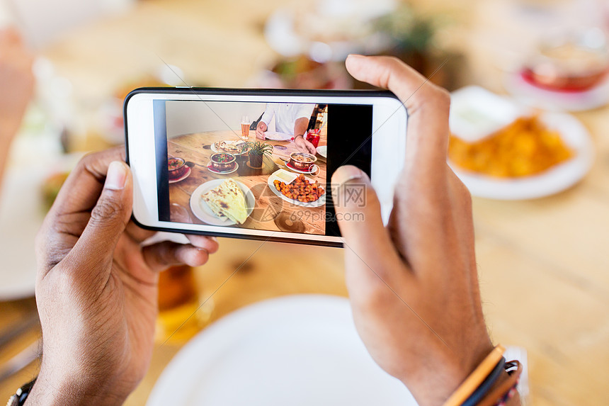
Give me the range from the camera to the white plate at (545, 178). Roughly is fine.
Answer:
1011 millimeters
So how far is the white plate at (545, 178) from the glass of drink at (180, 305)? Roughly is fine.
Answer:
613 millimeters
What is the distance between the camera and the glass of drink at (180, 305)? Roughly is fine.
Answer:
843 millimeters
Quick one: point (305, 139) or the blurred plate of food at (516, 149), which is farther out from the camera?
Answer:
the blurred plate of food at (516, 149)
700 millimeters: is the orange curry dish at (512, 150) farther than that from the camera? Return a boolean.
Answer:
true
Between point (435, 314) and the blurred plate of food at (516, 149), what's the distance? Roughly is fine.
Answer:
557 millimeters
